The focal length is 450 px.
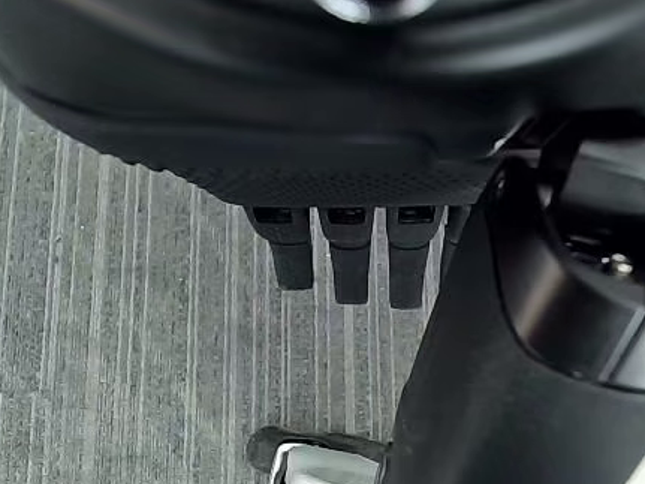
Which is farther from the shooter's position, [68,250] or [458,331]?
[68,250]

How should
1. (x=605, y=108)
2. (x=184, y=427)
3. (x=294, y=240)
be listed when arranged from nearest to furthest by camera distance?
(x=605, y=108)
(x=294, y=240)
(x=184, y=427)

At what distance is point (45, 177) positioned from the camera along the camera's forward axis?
64.0 centimetres

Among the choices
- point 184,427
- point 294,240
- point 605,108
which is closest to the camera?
point 605,108

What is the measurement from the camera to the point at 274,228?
13.8cm

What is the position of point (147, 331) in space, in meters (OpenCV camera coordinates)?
(-0.218, 0.115, 0.601)

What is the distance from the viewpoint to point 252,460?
1.820 ft

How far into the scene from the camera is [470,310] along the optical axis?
0.209 ft

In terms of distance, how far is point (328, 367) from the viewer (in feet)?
1.974

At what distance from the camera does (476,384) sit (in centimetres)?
6.4

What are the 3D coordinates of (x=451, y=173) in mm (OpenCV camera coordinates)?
(22, -12, 76)

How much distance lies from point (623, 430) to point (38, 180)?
2.336 feet

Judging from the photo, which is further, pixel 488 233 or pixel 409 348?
pixel 409 348

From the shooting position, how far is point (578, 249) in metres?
0.060

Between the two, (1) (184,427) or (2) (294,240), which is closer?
(2) (294,240)

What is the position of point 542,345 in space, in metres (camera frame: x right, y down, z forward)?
(0.029, 0.014, 0.056)

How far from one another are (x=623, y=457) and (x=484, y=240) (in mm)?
38

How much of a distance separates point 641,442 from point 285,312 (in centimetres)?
57.0

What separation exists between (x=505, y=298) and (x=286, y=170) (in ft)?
0.124

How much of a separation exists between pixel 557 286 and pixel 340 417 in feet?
1.906

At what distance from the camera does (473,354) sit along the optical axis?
64 mm

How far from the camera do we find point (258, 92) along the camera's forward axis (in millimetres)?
54

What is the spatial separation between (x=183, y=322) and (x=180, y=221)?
13.4 centimetres
